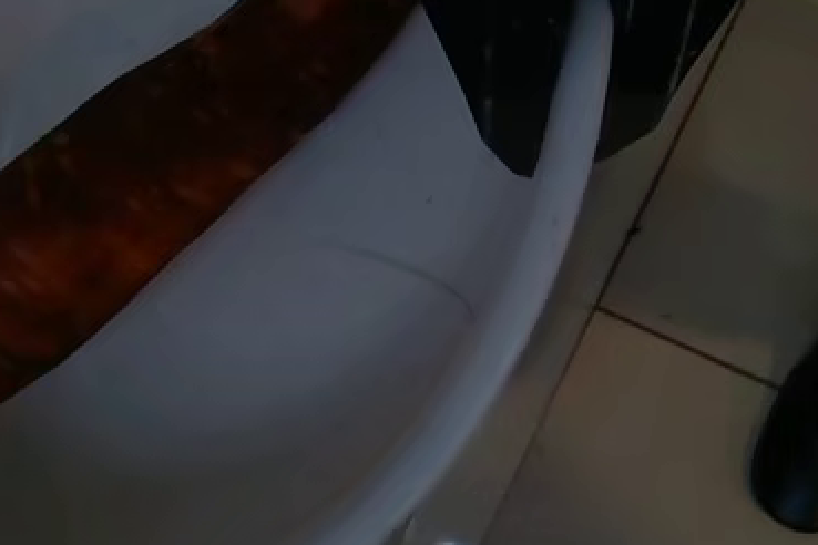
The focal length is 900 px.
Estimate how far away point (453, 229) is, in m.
0.11
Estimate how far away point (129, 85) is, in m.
0.11
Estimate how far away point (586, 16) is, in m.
0.07
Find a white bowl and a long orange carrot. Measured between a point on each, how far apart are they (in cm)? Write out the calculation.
White bowl: pixel (211, 490), depth ≈ 11.4 cm
Long orange carrot: pixel (100, 224), depth ≈ 11.0 cm
Offset in the image plane ≈ 3.6 cm
Depth offset = 11.4 − 11.0 = 0.4 cm
Straight-line distance = √(offset in the image plane² + depth offset²) = √(3.6² + 0.4²) = 3.6 cm
